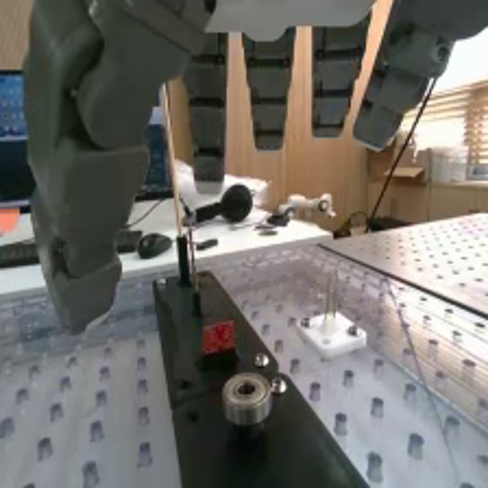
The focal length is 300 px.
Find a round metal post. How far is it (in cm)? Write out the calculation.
Pixel: (247, 399)
Opposite edges: (223, 399), (271, 399)
Size in pixels = 271 - 223 = 48 px
Actual size ≈ 2.2 cm
Depth = focal length × actual size / size in pixels = 300 × 2.2 / 48 = 13.8 cm
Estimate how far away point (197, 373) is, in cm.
18.7
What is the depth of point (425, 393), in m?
0.172
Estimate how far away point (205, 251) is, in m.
0.743
